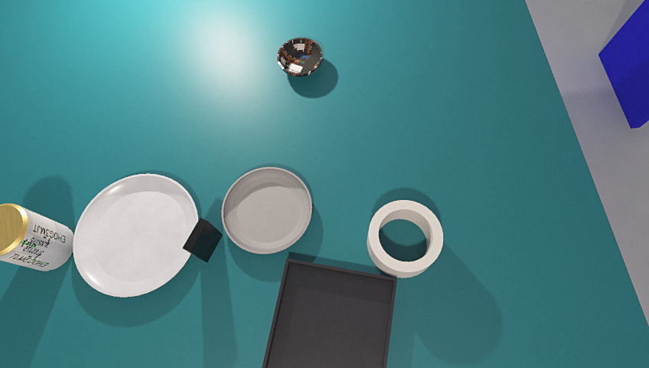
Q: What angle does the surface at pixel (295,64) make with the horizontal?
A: 0 degrees
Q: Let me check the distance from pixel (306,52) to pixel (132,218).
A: 16.4 in
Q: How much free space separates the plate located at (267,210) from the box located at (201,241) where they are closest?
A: 0.3 in
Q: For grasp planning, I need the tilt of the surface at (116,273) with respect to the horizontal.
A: 0 degrees
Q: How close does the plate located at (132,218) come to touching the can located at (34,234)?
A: 0.2 in
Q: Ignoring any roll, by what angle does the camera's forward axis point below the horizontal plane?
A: 68 degrees
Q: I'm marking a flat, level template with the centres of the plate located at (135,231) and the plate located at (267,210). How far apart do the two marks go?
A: 8.0 in
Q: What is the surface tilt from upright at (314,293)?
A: 90 degrees
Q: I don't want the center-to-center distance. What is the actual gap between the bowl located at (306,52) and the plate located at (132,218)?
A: 10.3 in
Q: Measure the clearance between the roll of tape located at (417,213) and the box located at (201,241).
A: 8.8 in
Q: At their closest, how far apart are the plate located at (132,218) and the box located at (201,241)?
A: 0.4 in
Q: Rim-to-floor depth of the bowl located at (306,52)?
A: 0.9 in
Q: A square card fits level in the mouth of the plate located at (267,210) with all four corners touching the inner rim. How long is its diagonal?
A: 5.3 in
